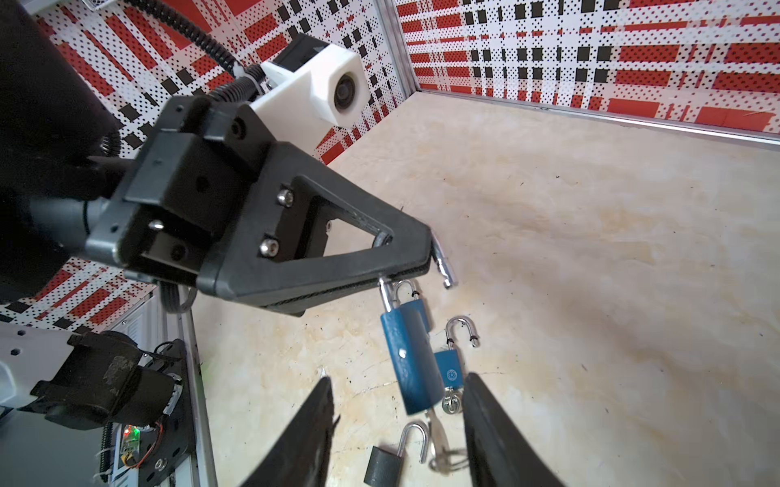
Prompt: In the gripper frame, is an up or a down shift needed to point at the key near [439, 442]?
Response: Down

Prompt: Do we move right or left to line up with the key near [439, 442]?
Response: Right

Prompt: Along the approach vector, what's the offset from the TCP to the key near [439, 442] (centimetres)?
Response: 8.4 centimetres

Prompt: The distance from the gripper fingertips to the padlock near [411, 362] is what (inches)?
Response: 0.5 inches

